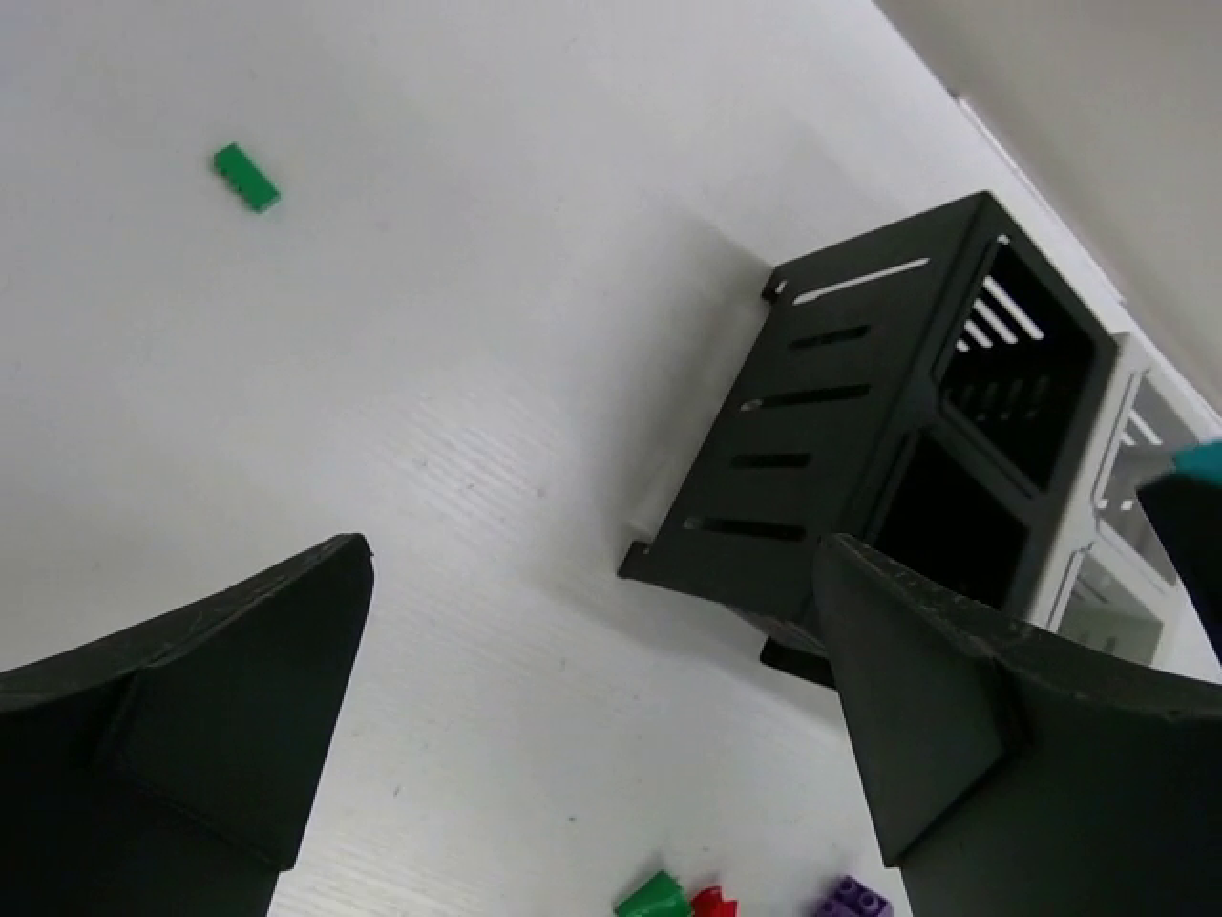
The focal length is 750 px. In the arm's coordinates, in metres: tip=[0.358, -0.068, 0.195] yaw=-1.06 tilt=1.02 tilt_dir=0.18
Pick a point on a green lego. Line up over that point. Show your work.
Green lego: at (231, 163)
Going straight down, the gripper lands at: (395, 528)
Offset right in the image ≈ -0.065 m
Offset up in the image ≈ 0.140 m
Image right, in the arm's axes = (cos(yaw), sin(yaw)) = (cos(-1.06), sin(-1.06)) = (0.489, -0.872)
Image up, in the arm's axes = (-sin(yaw), cos(yaw)) = (0.872, 0.489)
Move = offset right × image right + offset up × image up = -0.065 × (0.489, -0.872) + 0.140 × (0.872, 0.489) = (0.090, 0.125) m
New position = tip + move = (0.358, -0.068) + (0.090, 0.125) = (0.448, 0.057) m
Distance to move = √(0.090² + 0.125²) = 0.154 m
Lined up already (within 0.02 m)? 0.154 ≥ 0.02, so no
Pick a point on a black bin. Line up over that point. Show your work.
Black bin: at (909, 409)
Going straight down, the gripper lands at: (395, 528)
Offset right in the image ≈ 0.154 m
Offset up in the image ≈ 0.043 m
Image right, in the arm's axes = (cos(yaw), sin(yaw)) = (cos(-1.06), sin(-1.06)) = (0.489, -0.872)
Image up, in the arm's axes = (-sin(yaw), cos(yaw)) = (0.872, 0.489)
Move = offset right × image right + offset up × image up = 0.154 × (0.489, -0.872) + 0.043 × (0.872, 0.489) = (0.113, -0.113) m
New position = tip + move = (0.358, -0.068) + (0.113, -0.113) = (0.471, -0.181) m
Distance to move = √(0.113² + (-0.113)²) = 0.160 m
Lined up already (within 0.02 m)? 0.160 ≥ 0.02, so no
